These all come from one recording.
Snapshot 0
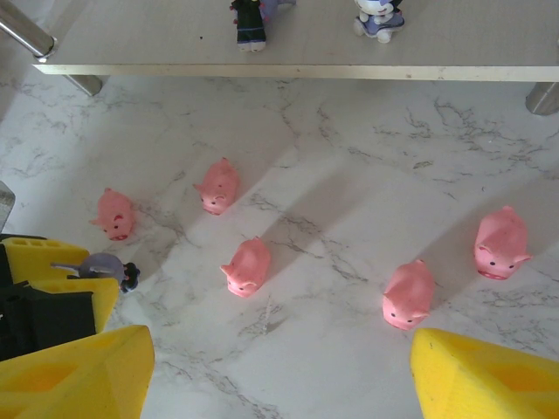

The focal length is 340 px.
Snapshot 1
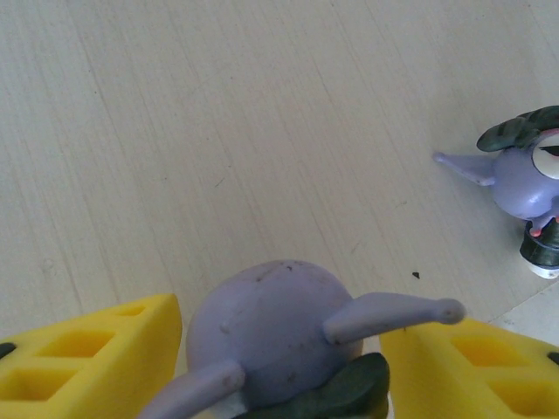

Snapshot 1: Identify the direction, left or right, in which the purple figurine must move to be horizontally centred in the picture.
left

